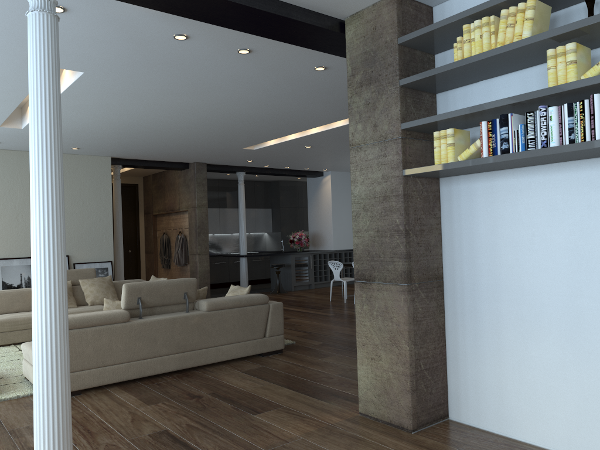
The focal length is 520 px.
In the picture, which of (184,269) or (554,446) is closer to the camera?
(554,446)

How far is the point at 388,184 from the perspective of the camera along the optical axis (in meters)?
3.63

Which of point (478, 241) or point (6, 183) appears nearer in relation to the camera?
point (478, 241)

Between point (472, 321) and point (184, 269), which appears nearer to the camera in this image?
point (472, 321)

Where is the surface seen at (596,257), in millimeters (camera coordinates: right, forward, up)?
(1680, 2948, -184)

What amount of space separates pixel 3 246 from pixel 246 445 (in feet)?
23.8

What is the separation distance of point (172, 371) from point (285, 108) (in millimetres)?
3497

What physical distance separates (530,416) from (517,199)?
1367 mm

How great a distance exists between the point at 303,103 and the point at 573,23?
4.08 metres

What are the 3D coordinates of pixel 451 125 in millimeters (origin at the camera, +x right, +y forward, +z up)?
(1006, 3450, 663)

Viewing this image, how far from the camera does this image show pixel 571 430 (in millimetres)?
3068

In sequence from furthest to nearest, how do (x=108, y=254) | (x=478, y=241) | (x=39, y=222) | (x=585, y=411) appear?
(x=108, y=254) → (x=478, y=241) → (x=585, y=411) → (x=39, y=222)

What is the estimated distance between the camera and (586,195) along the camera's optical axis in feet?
9.78

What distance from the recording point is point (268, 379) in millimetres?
4946

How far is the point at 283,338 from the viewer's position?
19.8 ft

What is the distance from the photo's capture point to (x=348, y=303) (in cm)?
1015

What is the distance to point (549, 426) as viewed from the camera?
125 inches

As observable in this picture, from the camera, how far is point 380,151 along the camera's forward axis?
368 centimetres

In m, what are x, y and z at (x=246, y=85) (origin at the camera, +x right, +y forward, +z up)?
(-0.57, 5.63, 1.51)

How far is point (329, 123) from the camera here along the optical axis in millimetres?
7674

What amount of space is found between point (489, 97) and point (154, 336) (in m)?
3.67

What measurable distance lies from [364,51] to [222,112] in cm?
334

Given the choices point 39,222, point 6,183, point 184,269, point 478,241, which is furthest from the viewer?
point 184,269
